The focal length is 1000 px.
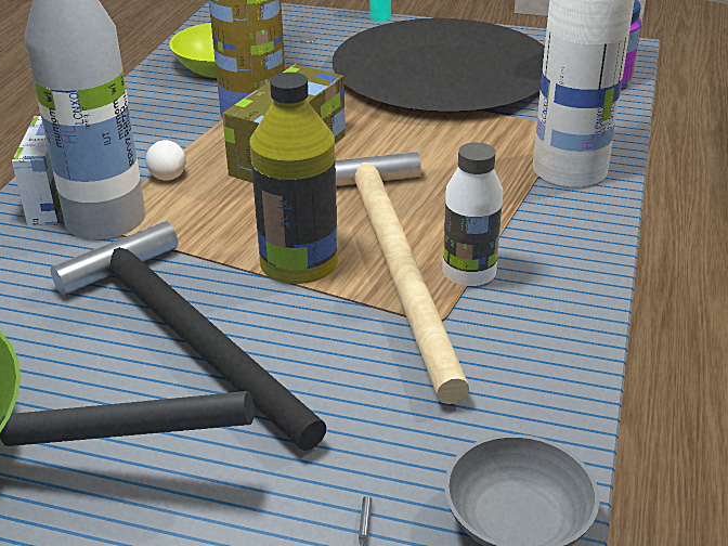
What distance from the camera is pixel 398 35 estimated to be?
4.203 ft

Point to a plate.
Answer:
[441, 64]

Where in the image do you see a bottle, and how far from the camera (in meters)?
(472,217), 0.824 meters

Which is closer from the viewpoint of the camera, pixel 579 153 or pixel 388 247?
pixel 388 247

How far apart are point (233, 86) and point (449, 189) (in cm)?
35.5

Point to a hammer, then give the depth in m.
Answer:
(405,264), 0.847 m

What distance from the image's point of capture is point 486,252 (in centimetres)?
84.8

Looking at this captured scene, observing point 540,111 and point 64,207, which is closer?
point 64,207

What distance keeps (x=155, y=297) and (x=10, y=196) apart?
0.887 feet

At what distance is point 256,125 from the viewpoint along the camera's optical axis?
96.4cm

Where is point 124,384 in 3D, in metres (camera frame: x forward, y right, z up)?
(0.770, -0.184, -0.085)

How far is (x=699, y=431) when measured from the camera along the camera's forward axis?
190.7 centimetres

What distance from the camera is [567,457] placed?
0.670 metres

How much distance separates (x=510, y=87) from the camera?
1.160m

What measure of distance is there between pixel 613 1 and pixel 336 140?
325mm

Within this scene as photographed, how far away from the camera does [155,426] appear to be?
2.151 feet

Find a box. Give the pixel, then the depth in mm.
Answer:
[36, 178], 922 mm

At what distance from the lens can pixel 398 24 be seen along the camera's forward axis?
1298mm

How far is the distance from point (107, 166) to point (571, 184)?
1.463 ft

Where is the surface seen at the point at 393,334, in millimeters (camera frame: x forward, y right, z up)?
(816, 24, -50)
